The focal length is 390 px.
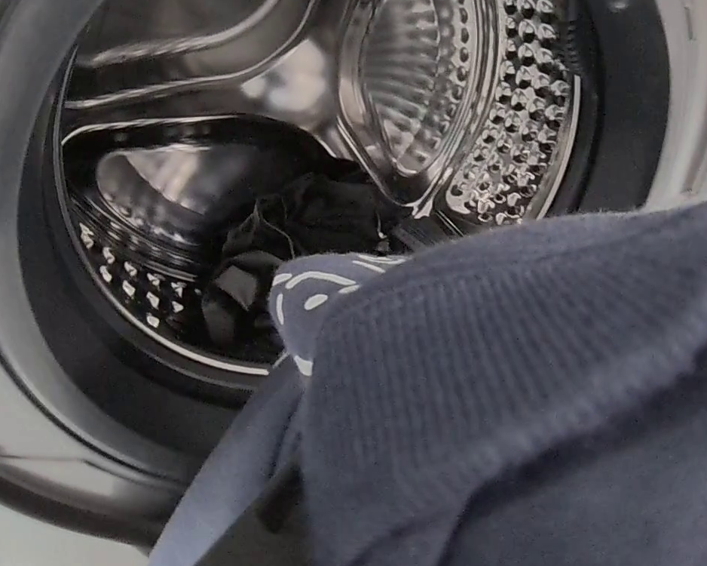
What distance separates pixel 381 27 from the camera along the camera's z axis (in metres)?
0.327

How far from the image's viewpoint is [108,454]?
5.77 inches

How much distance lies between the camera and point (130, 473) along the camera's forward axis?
16.2 centimetres

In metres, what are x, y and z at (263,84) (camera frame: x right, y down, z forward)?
(-0.088, -0.179, 0.329)

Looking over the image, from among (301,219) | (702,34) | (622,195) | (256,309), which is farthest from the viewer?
(301,219)

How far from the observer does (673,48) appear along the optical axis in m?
0.112

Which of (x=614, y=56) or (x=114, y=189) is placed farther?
(x=114, y=189)

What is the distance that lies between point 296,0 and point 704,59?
314 millimetres

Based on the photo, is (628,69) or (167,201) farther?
(167,201)

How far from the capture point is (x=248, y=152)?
37.7cm

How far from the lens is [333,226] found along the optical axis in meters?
0.400

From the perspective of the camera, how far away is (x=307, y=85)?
342mm

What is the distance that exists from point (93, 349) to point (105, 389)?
1.7cm

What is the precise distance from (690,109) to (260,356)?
1.070 ft

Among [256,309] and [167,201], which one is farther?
[167,201]

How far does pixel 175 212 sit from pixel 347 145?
0.200 m

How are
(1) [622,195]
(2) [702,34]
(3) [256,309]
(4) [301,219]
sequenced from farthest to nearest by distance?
(4) [301,219]
(3) [256,309]
(1) [622,195]
(2) [702,34]

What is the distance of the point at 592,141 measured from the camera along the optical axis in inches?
8.03

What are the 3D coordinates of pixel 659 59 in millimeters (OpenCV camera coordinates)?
(135, -93, 121)

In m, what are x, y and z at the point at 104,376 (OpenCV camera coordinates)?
(-0.103, 0.042, 0.153)

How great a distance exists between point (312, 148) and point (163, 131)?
0.490 ft

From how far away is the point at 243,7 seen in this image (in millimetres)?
278
